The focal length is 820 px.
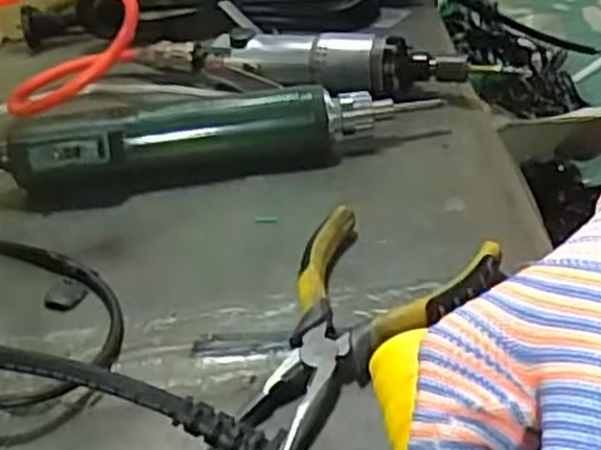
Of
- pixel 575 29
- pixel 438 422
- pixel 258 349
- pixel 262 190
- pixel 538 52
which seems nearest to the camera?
pixel 438 422

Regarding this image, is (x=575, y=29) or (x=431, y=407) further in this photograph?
(x=575, y=29)

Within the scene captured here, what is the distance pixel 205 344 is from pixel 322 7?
36.8 cm

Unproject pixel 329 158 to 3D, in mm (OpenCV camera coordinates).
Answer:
(18, -40, 493)

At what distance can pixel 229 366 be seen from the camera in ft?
1.16

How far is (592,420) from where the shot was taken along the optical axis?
17.7cm

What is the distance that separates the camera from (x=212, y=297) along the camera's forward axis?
1.301ft

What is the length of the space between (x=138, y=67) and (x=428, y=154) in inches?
9.60

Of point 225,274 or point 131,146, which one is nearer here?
point 225,274

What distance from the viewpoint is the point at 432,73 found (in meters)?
0.53

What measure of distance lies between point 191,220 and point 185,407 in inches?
7.13

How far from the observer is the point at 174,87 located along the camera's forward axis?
0.59 m

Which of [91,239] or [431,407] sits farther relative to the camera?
[91,239]

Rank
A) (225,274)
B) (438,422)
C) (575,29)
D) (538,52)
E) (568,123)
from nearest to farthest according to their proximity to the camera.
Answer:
(438,422) → (225,274) → (568,123) → (538,52) → (575,29)

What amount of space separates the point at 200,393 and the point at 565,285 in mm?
188

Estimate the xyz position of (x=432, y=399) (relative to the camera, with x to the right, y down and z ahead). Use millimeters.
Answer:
(33, 43, 206)

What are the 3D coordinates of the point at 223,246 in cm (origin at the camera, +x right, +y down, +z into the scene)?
(-4.0, 1.1, 43.2)

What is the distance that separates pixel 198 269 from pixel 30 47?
36.2 cm

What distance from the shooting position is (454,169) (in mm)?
466

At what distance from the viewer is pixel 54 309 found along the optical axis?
400 millimetres

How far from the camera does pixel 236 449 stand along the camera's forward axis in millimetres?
282

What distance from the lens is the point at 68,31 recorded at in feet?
2.24
